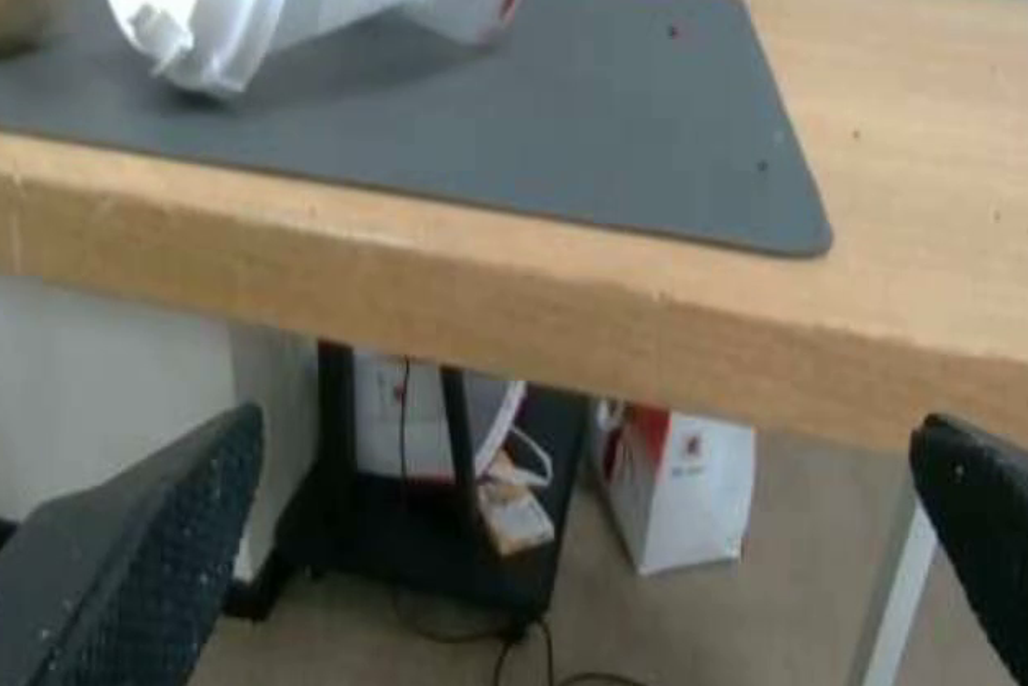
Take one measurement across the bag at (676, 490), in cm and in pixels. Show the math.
Actual span ≈ 24.5 cm
Opposite edges: (603, 486), (751, 496)
Apparent span = √((751 - 603)² + (496 - 486)²) = 148 px
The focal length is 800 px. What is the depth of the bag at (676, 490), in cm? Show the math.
Distance from the camera = focal length · actual span / apparent span = 800 · 24.5 / 148 = 132.4 cm
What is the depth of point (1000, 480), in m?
0.100
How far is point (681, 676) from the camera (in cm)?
115.9
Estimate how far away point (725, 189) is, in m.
0.198
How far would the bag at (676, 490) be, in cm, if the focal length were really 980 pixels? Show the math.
Distance from the camera = focal length · actual span / apparent span = 980 · 24.5 / 148 = 162.2 cm
